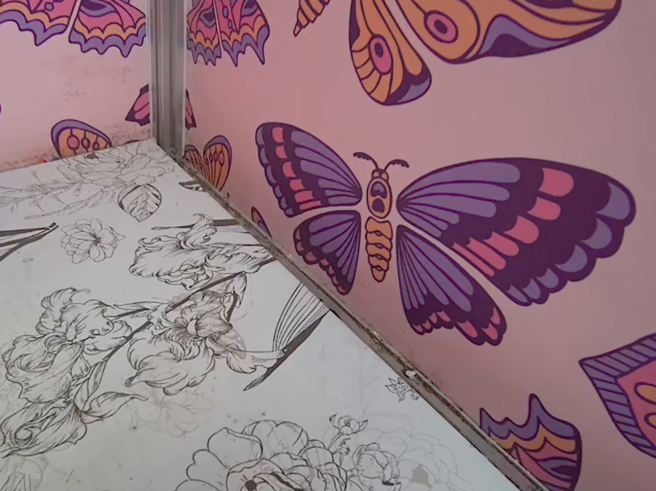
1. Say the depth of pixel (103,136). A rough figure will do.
roughly 0.57 metres
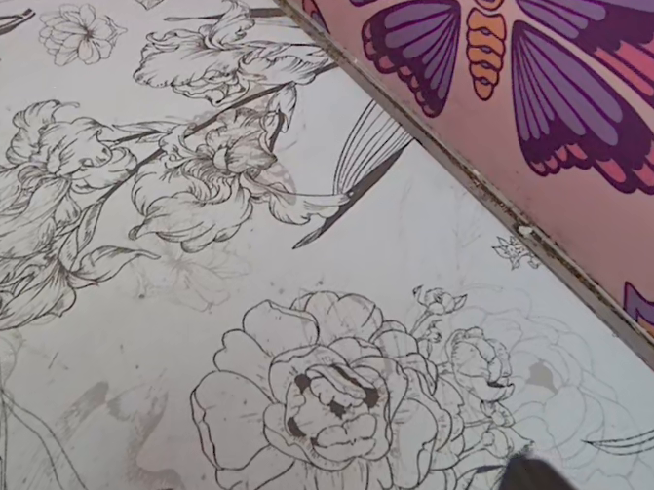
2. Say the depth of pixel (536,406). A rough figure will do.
roughly 0.31 metres
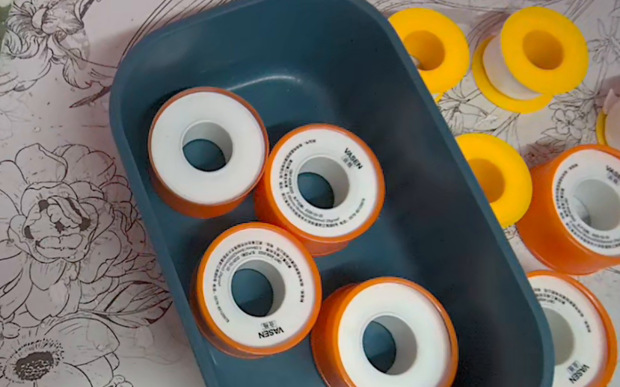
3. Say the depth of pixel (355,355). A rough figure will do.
roughly 0.29 metres
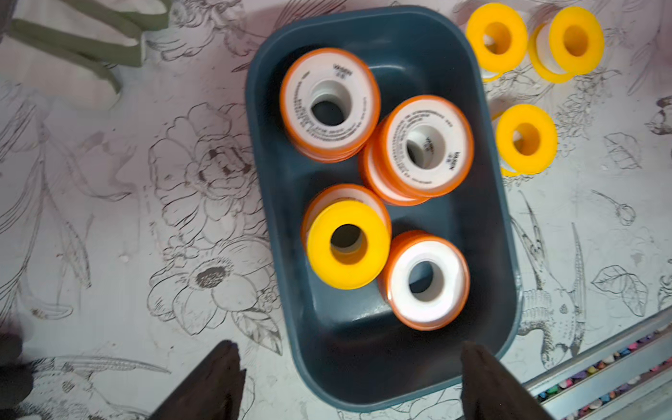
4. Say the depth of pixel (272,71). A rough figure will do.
roughly 0.22 metres
